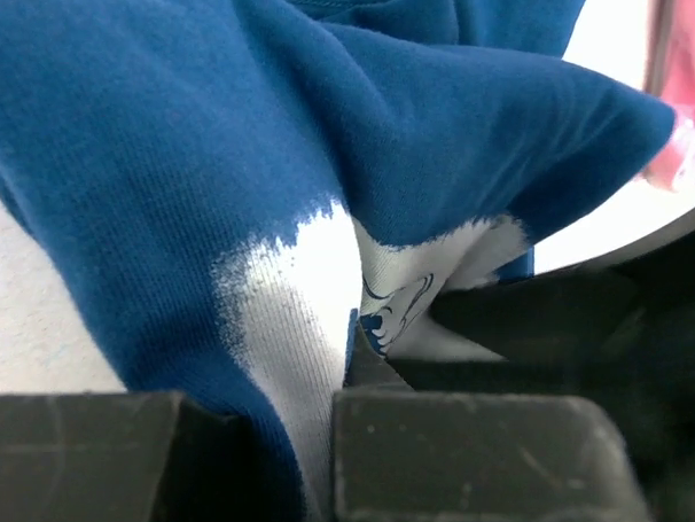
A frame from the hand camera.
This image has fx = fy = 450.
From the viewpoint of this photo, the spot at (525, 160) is 13.0 cm away.
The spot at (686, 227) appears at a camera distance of 12.5 cm.
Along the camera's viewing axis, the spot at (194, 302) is 7.1 cm out.
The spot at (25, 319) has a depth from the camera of 10.6 cm.
